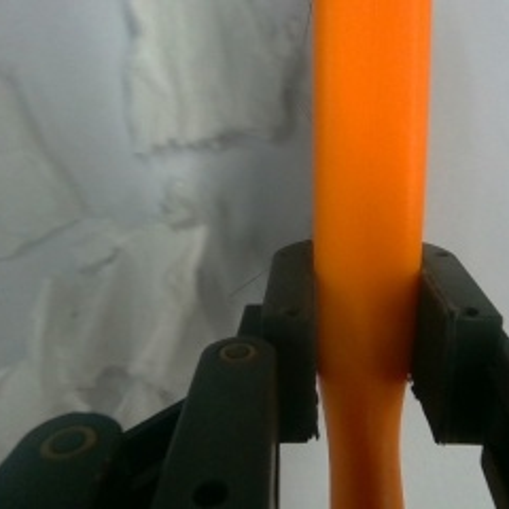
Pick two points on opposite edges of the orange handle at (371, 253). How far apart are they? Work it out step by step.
Actual size ≈ 2.1 cm
Edge pixels: (314, 253), (420, 254)
Size in pixels = √((420 − 314)² + (254 − 253)²) = 106 px
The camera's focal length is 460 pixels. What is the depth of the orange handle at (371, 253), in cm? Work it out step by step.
Depth = focal length × actual size ÷ size in pixels = 460 × 2.1 ÷ 106 = 9.1 cm
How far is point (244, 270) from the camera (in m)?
0.15
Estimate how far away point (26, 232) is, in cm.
13.3
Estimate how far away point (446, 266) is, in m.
0.09
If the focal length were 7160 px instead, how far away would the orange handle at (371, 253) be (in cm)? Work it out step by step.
Depth = focal length × actual size ÷ size in pixels = 7160 × 2.1 ÷ 106 = 141.8 cm
